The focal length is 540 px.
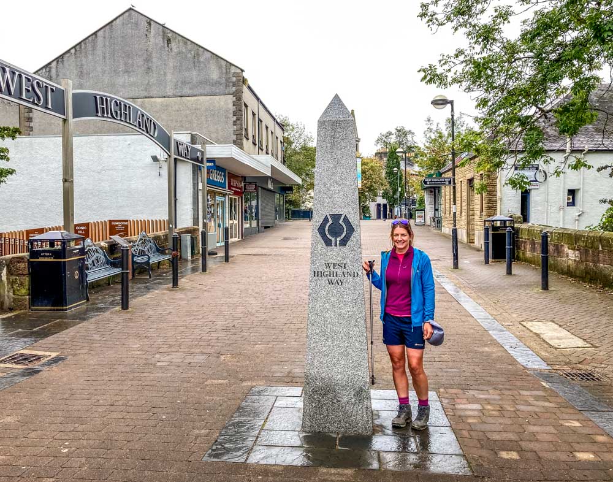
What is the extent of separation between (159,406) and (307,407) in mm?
1442

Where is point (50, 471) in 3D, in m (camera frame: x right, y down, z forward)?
(-1.68, 1.52, 3.53)

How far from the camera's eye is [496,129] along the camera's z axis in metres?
12.4

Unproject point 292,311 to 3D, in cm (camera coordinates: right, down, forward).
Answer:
(-24, 119, 910)

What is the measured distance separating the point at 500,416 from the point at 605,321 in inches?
179

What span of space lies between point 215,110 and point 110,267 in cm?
1718

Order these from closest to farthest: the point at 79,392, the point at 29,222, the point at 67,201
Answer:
the point at 79,392 → the point at 67,201 → the point at 29,222

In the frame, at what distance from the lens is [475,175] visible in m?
24.1

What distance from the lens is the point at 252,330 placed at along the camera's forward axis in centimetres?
770

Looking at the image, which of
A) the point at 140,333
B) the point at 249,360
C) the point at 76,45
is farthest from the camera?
the point at 76,45

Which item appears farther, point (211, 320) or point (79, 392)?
point (211, 320)

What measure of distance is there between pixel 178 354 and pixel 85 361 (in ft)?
3.39

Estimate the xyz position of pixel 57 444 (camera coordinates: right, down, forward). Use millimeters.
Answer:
(-1822, 1494, 3936)

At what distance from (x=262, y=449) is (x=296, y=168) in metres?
60.7

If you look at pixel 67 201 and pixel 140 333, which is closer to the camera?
pixel 140 333

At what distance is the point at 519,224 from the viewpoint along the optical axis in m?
17.1

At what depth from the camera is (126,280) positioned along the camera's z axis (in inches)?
352

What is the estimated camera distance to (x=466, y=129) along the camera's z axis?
45.8ft

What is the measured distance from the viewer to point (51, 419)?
441 cm

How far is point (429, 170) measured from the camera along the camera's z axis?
152 ft

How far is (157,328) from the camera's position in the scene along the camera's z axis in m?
7.79

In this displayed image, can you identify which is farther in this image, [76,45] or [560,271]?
[76,45]

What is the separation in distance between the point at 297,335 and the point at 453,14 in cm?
824
